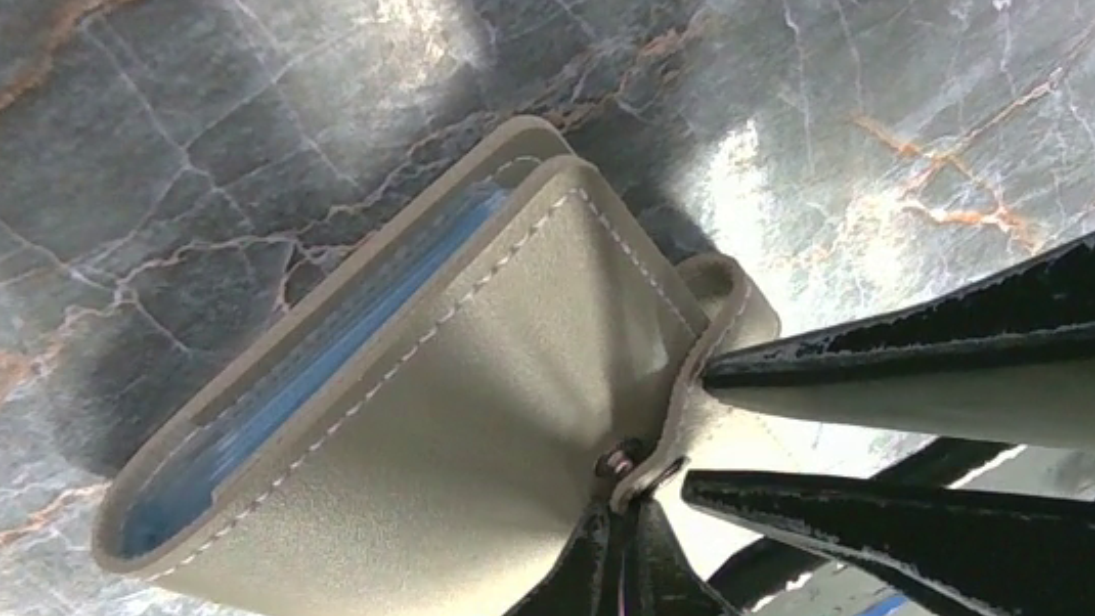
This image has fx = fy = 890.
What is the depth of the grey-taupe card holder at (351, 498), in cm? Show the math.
Actual size ~ 7.2 cm
Edge pixels: (222, 602), (653, 246)
Size in the image = sqrt((653 - 222)**2 + (602 - 246)**2) = 559 px
Depth = focal length * actual size / size in the image = 890 * 7.2 / 559 = 11.5 cm
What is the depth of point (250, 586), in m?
0.113
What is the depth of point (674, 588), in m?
0.102
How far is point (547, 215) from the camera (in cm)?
10.6
